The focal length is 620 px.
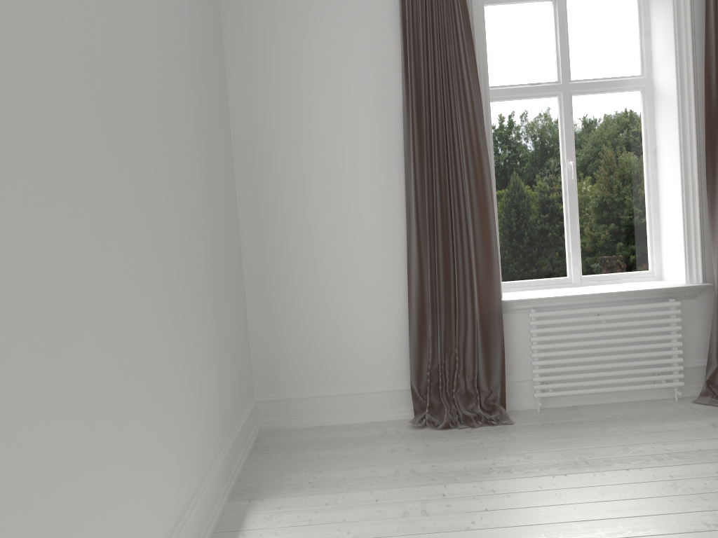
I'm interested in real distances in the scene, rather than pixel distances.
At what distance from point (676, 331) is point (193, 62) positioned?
3.04 m

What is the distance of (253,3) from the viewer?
11.8 feet

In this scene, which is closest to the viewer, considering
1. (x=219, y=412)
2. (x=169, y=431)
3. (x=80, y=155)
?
(x=80, y=155)

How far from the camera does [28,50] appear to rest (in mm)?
1331

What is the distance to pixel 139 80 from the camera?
206 centimetres

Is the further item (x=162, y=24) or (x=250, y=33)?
(x=250, y=33)

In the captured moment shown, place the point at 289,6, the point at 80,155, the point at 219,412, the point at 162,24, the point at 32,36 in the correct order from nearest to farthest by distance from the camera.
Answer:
the point at 32,36, the point at 80,155, the point at 162,24, the point at 219,412, the point at 289,6

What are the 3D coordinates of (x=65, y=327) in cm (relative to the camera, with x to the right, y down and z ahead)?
(-66, 13, 140)

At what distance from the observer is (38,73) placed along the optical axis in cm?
137

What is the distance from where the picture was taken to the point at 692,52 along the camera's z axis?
3637 millimetres

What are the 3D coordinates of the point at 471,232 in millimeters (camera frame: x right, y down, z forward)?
(643, -210, 3555)

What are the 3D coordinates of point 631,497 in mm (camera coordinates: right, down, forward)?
(1086, 913, 2480)

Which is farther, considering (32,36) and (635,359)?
(635,359)

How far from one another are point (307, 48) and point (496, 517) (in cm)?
269

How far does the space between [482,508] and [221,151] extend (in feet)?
7.14

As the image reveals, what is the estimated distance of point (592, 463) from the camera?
9.36 ft

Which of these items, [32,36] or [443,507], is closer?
[32,36]

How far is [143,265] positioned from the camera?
195 centimetres

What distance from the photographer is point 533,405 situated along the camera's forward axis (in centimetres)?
374

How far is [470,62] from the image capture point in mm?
3538

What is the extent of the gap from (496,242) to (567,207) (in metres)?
0.75

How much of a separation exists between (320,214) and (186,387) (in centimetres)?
161

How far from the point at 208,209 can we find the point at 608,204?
260 centimetres
